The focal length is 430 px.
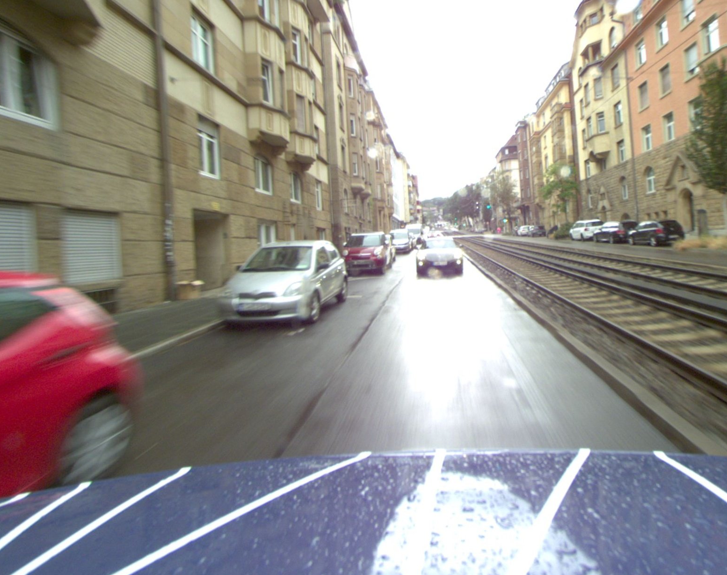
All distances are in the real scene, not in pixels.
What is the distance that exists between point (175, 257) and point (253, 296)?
5.30 m

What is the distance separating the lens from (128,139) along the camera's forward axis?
10.3 metres

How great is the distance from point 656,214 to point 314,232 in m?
24.7

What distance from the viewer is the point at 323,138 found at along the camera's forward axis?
1038 inches

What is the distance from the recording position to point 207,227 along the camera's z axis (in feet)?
49.0

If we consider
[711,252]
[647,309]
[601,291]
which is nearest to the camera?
[647,309]

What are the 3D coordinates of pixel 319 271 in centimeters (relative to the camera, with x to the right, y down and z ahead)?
(-74, -33, 841)

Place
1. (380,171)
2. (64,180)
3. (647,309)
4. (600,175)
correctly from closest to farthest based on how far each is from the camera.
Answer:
(647,309) < (64,180) < (600,175) < (380,171)

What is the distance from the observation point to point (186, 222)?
40.9ft

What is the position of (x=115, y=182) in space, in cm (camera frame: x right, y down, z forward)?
(-509, -230, 998)

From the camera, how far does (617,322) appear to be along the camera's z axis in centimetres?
686

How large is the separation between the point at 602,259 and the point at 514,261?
415cm

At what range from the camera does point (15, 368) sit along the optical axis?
2804mm

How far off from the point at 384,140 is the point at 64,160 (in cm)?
5183

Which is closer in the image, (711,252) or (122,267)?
(122,267)

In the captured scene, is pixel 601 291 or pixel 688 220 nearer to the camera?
pixel 601 291

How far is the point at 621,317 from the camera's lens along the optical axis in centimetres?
709

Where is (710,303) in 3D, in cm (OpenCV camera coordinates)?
(685, 36, 737)

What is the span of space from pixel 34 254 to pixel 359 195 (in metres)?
30.7

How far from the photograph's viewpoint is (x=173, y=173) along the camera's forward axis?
1187 cm

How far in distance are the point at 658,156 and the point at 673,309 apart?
1041 inches

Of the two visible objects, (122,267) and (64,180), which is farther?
(122,267)

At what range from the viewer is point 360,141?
34.7 meters
